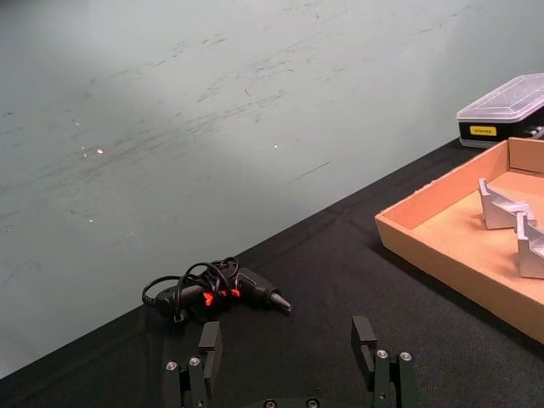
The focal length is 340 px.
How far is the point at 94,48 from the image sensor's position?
1.880ft

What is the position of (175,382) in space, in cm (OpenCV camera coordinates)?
(-3.8, 7.1, 12.8)

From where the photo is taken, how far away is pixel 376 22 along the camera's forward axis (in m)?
0.707

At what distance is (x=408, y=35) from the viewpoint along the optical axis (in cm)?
73.7

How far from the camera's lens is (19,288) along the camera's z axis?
646 mm

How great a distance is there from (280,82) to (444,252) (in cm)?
51.6

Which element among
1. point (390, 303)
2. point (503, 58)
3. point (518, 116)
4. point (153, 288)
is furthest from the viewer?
point (503, 58)

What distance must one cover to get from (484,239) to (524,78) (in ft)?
1.149

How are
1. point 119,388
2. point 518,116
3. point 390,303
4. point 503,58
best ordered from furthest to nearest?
1. point 503,58
2. point 518,116
3. point 119,388
4. point 390,303

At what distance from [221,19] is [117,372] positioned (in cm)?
58.6

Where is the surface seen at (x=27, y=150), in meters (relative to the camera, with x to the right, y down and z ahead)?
(-0.435, -0.087, 0.587)

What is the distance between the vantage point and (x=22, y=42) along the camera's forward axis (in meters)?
0.542

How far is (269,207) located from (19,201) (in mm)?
482

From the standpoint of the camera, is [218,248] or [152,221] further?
[218,248]

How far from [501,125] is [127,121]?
1.972 feet

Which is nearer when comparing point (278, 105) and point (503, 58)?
point (278, 105)

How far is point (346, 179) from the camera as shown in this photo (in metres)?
0.802

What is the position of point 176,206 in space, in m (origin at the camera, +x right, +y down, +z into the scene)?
(-0.200, 0.015, 0.692)

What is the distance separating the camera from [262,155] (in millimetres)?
717

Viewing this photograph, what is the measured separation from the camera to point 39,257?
0.641 meters

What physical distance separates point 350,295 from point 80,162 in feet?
1.797

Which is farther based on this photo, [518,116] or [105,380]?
[518,116]

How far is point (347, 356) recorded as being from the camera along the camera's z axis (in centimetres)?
26.3
